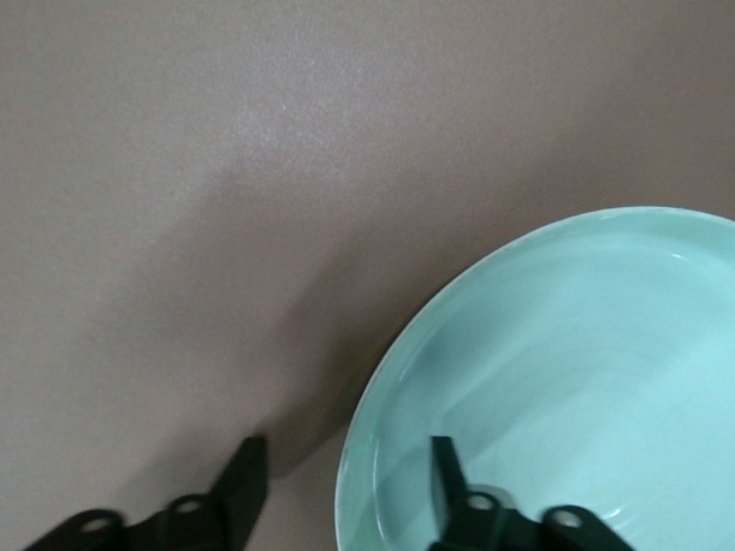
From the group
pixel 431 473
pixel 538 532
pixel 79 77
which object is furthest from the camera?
pixel 431 473

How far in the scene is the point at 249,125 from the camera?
13.3 cm

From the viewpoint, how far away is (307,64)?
131 millimetres

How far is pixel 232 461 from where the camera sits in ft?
0.457

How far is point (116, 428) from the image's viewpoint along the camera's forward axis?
0.145 m

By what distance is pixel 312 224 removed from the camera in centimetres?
13.9

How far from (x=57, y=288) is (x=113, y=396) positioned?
3.6 cm

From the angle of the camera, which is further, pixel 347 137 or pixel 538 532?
pixel 347 137

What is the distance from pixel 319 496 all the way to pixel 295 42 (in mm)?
141

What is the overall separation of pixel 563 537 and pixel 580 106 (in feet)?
0.384

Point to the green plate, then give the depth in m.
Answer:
(590,375), 0.156 m

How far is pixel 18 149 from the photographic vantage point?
129 millimetres

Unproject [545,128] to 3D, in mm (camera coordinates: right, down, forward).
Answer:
(54, -44, 140)

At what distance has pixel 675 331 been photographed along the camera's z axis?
0.510 feet

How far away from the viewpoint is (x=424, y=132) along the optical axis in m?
0.137

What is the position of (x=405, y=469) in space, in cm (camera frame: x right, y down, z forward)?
(1.3, 6.6, 15.7)

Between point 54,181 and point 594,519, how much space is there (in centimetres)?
16.4

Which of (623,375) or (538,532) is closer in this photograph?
(538,532)
